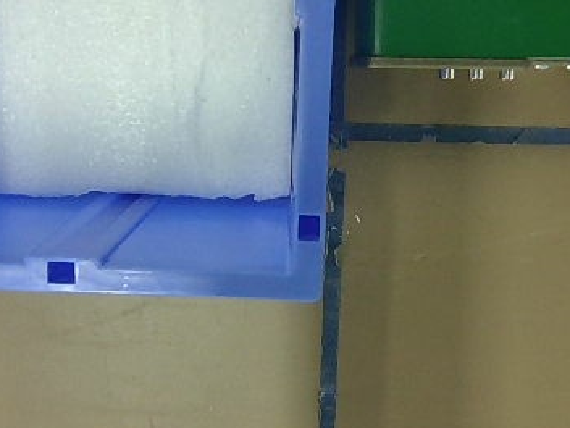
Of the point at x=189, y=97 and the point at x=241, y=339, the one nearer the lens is the point at x=189, y=97.
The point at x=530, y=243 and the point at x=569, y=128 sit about seven centimetres from each other.
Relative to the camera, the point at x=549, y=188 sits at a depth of forty-three centimetres.
